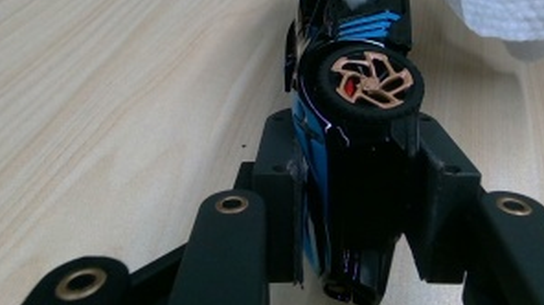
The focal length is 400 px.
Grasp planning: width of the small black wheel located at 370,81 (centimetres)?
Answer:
2
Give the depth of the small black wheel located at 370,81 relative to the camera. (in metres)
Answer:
0.07
